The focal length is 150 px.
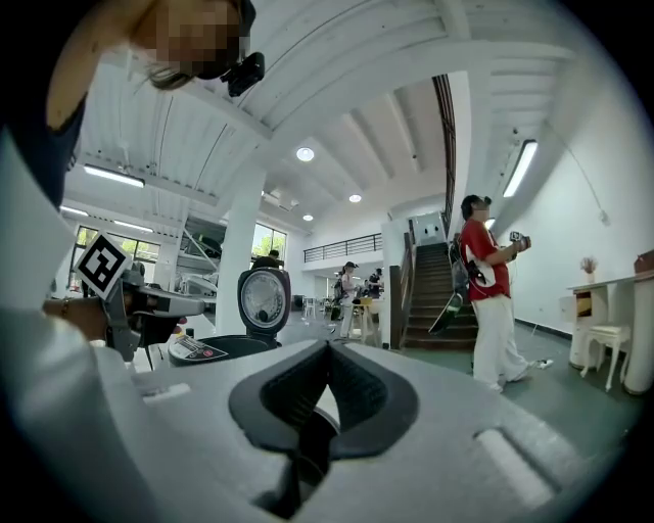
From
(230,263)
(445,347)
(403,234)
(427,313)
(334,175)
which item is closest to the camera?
(230,263)

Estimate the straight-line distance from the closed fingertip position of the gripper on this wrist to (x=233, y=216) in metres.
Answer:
1.778

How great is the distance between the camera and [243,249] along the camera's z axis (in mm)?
1453

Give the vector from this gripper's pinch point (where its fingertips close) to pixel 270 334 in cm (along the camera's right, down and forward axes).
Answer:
(-22.6, 23.3, 44.8)

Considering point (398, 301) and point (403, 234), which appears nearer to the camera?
point (398, 301)

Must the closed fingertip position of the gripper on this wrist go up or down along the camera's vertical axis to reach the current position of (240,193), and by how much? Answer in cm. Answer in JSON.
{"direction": "up", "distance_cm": 83.3}

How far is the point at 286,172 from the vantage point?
602.0 cm

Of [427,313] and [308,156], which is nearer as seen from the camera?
[427,313]

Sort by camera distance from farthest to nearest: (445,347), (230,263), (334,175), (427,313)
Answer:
(334,175) > (427,313) > (445,347) > (230,263)

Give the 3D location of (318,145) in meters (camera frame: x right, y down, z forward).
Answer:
(-0.404, -4.445, 4.983)

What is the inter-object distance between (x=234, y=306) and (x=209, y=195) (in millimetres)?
2481

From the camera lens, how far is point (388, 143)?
16.507 feet

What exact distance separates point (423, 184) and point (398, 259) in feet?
17.985

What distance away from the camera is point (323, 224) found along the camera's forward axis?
29.783ft

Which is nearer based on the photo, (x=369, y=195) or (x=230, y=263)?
(x=230, y=263)

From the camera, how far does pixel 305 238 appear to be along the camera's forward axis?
9.763m

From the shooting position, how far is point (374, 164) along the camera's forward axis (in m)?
6.078

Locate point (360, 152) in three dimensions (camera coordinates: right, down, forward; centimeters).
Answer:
(129.1, -455.1, 548.5)

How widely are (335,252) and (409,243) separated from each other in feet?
14.805

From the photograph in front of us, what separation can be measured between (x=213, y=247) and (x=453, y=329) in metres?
3.417

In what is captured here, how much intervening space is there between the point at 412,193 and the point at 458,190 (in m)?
4.694

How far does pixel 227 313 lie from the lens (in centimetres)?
124.1

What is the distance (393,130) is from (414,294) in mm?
5833

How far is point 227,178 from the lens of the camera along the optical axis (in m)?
2.067

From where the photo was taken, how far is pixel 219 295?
128.9cm

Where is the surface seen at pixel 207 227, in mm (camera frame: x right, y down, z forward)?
(-1415, -414, 1499)

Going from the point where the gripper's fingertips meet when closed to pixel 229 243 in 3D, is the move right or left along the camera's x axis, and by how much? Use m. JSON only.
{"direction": "left", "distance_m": 0.993}
